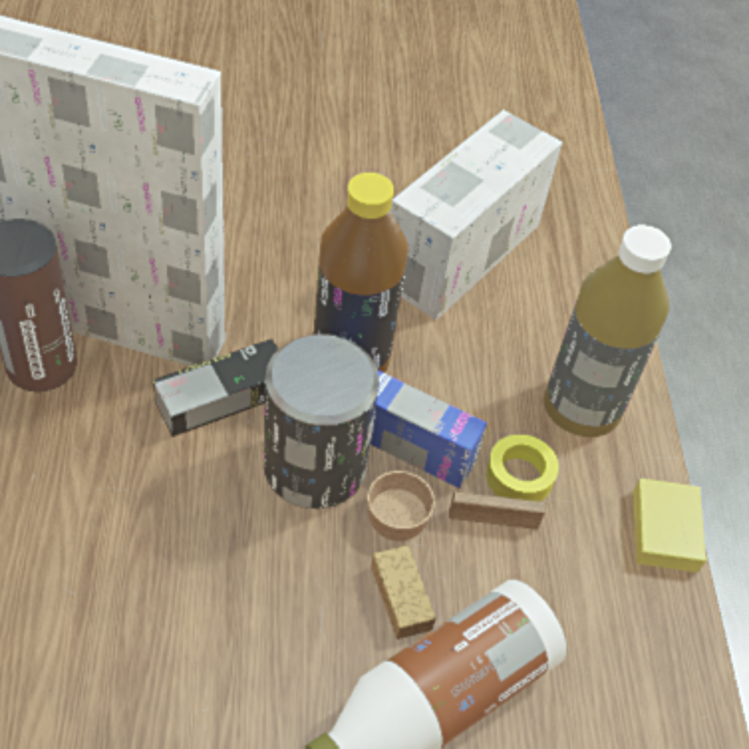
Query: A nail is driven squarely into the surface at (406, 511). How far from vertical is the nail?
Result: 0 deg.
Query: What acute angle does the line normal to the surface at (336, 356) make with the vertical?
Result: 0 deg.
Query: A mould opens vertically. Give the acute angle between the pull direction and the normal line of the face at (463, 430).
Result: 0 deg.
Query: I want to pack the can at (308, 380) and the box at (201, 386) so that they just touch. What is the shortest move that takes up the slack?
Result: 3.0 cm.
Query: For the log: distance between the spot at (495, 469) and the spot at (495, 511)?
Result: 3.4 cm.
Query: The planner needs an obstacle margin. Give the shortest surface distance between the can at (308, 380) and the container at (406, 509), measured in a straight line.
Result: 1.0 cm.
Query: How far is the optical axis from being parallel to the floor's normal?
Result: 38 deg.
